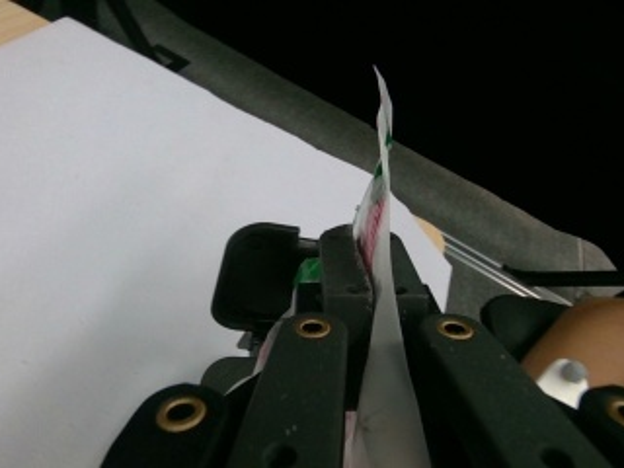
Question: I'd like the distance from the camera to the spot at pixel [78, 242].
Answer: 12.9 in

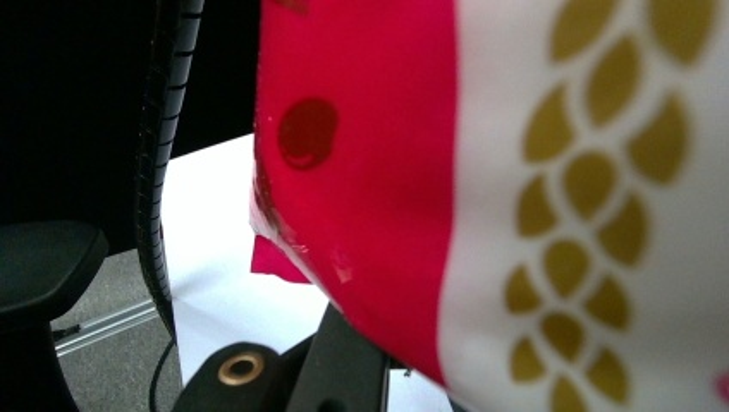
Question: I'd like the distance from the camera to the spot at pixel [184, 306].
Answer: 9.1 in

